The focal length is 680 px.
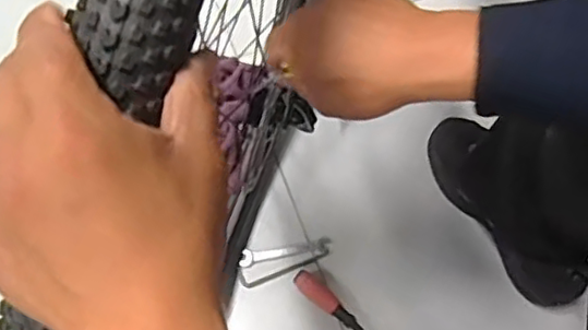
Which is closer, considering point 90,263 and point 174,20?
point 90,263

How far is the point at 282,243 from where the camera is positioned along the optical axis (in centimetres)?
91.7

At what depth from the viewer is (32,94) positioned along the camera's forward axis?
0.252m

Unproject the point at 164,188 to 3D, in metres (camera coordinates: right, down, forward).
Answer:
(-0.048, 0.009, 0.254)

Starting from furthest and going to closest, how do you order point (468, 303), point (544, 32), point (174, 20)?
point (468, 303) → point (544, 32) → point (174, 20)

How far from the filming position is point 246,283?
892 mm

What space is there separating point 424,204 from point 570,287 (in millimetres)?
215

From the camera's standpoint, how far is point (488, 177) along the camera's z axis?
793 millimetres

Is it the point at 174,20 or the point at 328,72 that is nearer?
the point at 174,20

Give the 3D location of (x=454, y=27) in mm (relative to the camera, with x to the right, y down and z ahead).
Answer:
(100, -85, 423)

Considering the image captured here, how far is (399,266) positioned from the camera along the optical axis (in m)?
0.909

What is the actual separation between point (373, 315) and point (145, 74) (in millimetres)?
655

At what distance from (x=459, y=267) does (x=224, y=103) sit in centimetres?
47.2

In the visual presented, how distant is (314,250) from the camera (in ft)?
2.982

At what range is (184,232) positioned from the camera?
10.11 inches

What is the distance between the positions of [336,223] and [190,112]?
25.92 inches

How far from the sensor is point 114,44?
0.282 meters

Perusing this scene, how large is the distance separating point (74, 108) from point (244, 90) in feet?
1.125

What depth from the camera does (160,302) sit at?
24.7cm

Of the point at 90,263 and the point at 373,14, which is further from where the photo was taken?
the point at 373,14

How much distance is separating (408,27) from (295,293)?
519 millimetres

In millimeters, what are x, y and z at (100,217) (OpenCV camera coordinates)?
(-68, 19, 242)

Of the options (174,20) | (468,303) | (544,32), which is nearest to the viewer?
(174,20)
